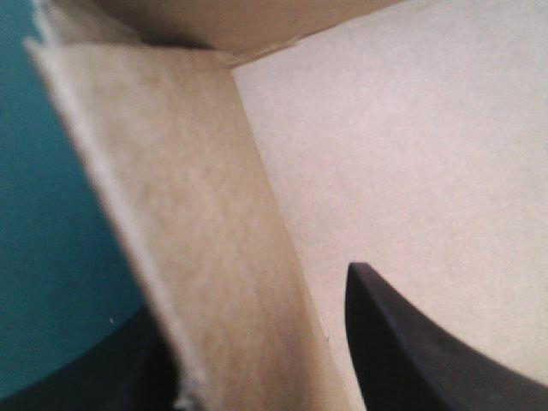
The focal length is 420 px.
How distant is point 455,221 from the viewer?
0.17m

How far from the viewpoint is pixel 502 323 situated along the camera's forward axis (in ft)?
0.60

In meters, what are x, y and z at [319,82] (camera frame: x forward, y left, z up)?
(0.152, -0.018, 0.037)

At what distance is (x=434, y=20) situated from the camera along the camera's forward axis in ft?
0.49

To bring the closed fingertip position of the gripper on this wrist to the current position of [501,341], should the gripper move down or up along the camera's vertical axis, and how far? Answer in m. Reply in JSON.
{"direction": "down", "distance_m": 0.036}

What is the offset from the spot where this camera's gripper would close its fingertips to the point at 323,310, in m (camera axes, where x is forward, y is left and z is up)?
(0.055, -0.020, -0.021)

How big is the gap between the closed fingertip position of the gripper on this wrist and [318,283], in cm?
5.6

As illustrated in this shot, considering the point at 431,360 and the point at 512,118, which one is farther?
the point at 512,118

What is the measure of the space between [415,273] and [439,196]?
33 mm

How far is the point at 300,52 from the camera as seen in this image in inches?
5.89

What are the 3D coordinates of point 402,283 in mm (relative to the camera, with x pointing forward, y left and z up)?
(174, -54, -41)

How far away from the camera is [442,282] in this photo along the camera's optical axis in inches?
6.92

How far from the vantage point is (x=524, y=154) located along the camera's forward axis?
165 mm

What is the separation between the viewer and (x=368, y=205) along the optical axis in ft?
0.54

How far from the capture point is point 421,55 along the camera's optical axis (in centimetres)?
15.3

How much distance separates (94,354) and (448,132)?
13.9 cm

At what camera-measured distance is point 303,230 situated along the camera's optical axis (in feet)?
0.54

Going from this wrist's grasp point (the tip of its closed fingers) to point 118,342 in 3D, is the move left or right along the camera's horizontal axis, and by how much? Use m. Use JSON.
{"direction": "left", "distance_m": 0.030}

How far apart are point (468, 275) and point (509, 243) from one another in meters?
0.02

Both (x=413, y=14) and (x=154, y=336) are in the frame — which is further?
(x=413, y=14)

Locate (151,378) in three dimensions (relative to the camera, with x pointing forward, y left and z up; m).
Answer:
(0.074, 0.021, -0.034)

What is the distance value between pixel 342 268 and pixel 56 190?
0.367 ft

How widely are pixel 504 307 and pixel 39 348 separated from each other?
18.9 cm

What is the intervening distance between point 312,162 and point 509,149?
7.6cm

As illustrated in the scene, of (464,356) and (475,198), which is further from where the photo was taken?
(475,198)
